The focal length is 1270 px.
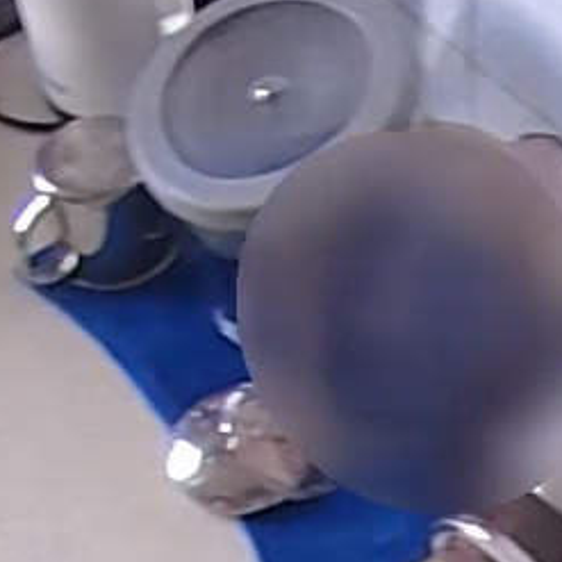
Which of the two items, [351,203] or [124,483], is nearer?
[351,203]

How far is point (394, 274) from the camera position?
2.090 feet

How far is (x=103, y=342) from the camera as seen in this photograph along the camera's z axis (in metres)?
0.773

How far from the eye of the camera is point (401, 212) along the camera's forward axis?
637 millimetres

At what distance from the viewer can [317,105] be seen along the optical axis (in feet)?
2.199

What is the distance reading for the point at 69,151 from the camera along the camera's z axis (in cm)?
78.0

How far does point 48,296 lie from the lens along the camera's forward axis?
0.795m

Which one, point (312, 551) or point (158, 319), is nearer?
point (312, 551)

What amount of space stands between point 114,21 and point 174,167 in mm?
175

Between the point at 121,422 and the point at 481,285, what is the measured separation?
0.232 meters

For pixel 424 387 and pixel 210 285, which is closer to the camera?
pixel 424 387

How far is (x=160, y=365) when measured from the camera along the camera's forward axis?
765mm

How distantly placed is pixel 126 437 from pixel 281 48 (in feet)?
0.773

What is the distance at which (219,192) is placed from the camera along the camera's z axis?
2.126 ft

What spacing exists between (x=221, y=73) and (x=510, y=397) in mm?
239

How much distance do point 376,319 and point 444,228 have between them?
57 millimetres

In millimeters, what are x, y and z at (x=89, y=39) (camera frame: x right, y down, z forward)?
(-122, -155, 820)

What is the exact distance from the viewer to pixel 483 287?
2.071 feet

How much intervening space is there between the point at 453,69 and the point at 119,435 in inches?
11.28

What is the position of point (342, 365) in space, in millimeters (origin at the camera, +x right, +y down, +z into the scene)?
(31, 42, 643)

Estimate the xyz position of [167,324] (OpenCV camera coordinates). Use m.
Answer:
(-0.068, 0.026, 0.772)
